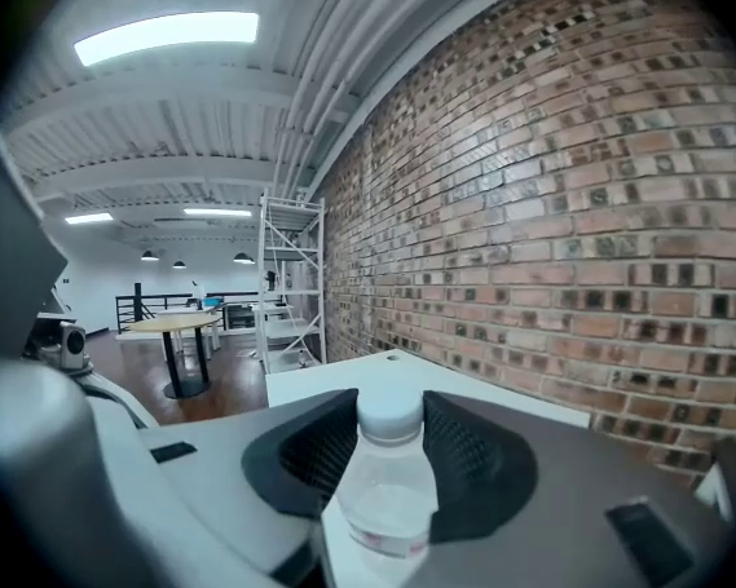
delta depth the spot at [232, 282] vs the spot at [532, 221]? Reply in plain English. That's about 3830mm.
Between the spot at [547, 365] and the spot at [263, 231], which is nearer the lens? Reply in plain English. Looks like the spot at [547, 365].
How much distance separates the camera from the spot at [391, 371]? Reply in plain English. Roughly 703mm from the viewpoint.
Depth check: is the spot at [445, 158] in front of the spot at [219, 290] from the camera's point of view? Yep.
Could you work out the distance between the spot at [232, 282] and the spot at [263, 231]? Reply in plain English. Close to 3404mm.
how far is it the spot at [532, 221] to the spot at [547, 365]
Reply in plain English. About 396mm apart.
